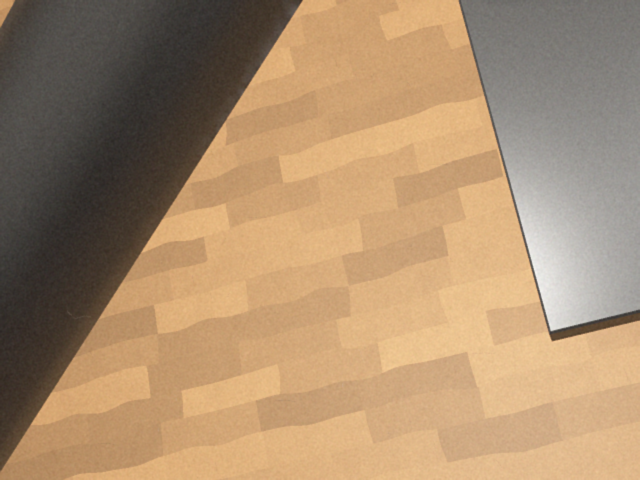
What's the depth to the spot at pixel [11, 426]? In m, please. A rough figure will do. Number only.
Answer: 0.2
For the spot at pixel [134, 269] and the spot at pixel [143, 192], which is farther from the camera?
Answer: spot at pixel [134, 269]
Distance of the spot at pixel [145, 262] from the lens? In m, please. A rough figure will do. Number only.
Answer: 1.6
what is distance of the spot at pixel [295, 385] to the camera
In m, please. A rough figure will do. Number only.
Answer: 1.4
